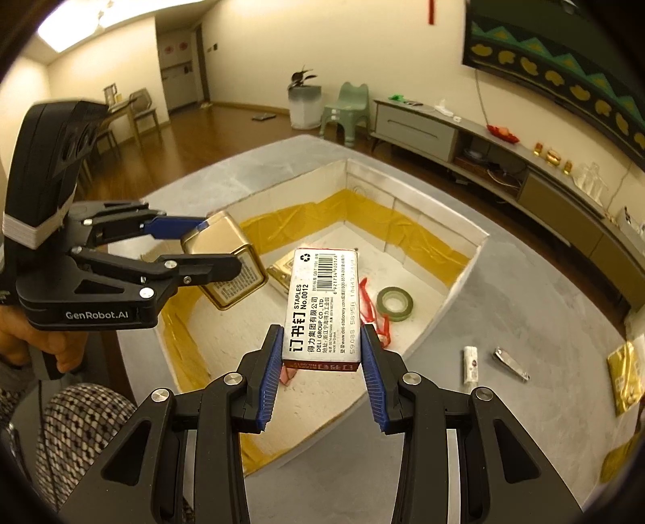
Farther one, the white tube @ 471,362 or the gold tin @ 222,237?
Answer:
The white tube
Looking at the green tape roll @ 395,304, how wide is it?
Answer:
4.8 centimeters
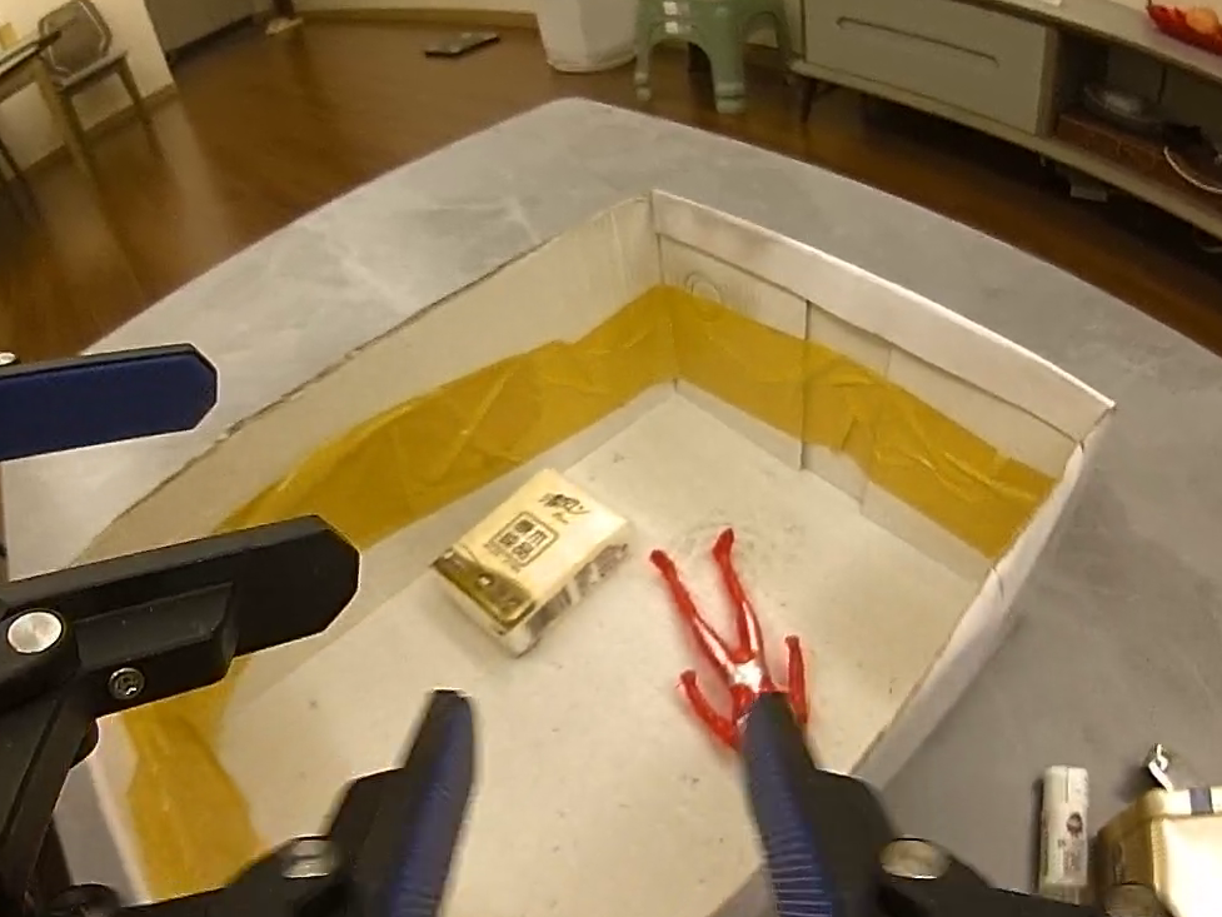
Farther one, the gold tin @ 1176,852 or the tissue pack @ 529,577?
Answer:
The tissue pack
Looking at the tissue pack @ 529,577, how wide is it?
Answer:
7.4 centimeters
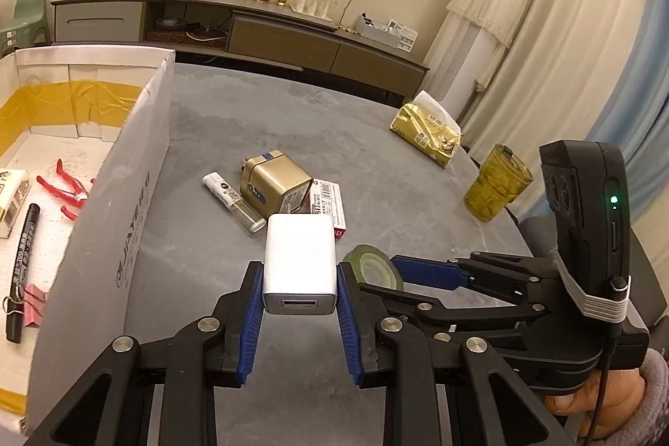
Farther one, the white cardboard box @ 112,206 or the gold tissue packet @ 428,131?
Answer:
The gold tissue packet
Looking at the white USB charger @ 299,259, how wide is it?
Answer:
3.0 centimeters
